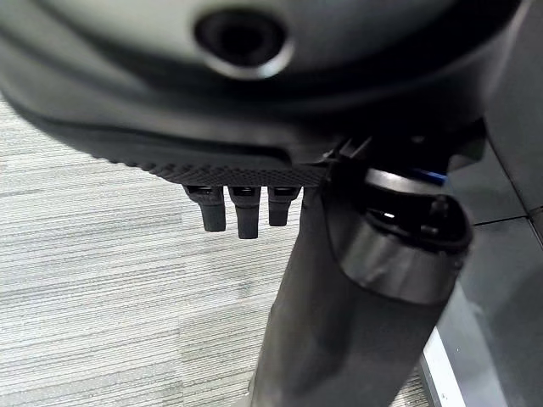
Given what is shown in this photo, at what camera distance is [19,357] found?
515 mm

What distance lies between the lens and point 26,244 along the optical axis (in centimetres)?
58.2

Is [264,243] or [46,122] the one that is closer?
[46,122]

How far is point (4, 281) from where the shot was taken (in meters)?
0.552

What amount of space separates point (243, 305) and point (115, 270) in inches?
11.87

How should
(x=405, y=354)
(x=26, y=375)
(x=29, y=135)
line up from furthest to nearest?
(x=29, y=135) → (x=26, y=375) → (x=405, y=354)

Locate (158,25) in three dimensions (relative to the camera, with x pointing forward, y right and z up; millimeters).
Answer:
(41, -20, 30)

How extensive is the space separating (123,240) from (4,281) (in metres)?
0.255

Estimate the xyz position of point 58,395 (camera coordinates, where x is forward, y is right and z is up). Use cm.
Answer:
(50.6, -45.3, -36.6)

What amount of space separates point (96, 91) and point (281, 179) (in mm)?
50

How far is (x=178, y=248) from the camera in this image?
610 millimetres

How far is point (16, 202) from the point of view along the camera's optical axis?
2.014 ft

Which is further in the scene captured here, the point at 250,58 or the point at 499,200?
the point at 499,200

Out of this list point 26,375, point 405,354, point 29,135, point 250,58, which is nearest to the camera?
point 250,58

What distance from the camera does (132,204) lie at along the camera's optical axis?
632 millimetres

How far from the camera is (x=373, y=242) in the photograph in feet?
0.196

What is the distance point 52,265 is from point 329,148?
0.745 m

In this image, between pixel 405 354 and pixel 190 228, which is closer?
pixel 405 354

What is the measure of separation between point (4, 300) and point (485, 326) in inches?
37.44

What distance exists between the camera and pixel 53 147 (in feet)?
2.170

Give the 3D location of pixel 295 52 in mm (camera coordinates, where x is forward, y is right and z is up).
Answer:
(47, 2, 29)

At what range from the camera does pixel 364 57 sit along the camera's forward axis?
4.7 cm

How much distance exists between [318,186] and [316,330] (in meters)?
0.042
